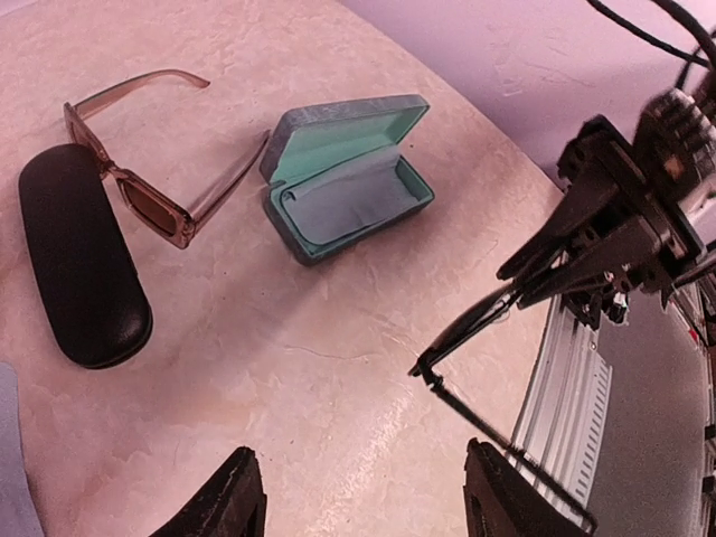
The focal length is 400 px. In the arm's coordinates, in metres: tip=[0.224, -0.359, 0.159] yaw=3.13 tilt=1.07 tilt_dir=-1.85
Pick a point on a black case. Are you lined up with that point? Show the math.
Black case: at (97, 310)
Where the gripper would land if lowered vertically: (253, 475)
Error right in the picture ≈ -0.104 m
Error up in the picture ≈ 0.073 m
Picture right, in the arm's axes = (cos(yaw), sin(yaw)) = (cos(3.13), sin(3.13)) = (-1.000, 0.012)
Picture up, in the arm's axes = (-sin(yaw), cos(yaw)) = (-0.012, -1.000)
Move = error right * picture right + error up * picture up = -0.104 * (-1.000, 0.012) + 0.073 * (-0.012, -1.000) = (0.103, -0.074) m
Goal = tip + move = (0.224, -0.359) + (0.103, -0.074) = (0.327, -0.433) m
Distance to move = sqrt(0.103^2 + (-0.074)^2) = 0.127 m
Lined up (within 0.02 m)? 0.127 >= 0.02, so no
